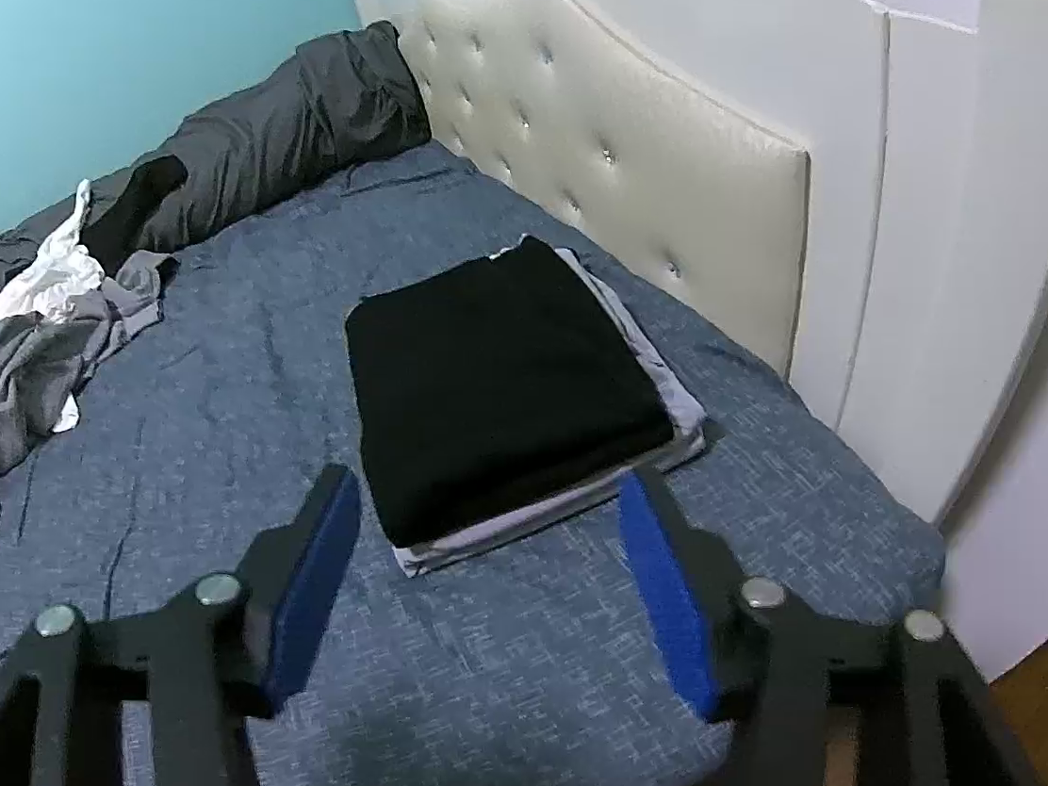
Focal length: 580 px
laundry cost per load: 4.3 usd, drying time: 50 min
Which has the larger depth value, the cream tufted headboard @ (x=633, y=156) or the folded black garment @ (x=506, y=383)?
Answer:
The cream tufted headboard is further.
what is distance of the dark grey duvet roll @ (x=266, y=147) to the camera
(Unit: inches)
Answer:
About 41.8 inches.
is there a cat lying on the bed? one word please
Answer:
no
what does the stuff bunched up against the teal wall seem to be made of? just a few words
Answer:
soft dark grey fabric
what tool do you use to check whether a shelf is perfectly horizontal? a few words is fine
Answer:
a spirit level
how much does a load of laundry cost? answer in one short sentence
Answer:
a load of laundry costs 4.3 usd.
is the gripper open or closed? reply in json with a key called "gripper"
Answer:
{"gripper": "open"}
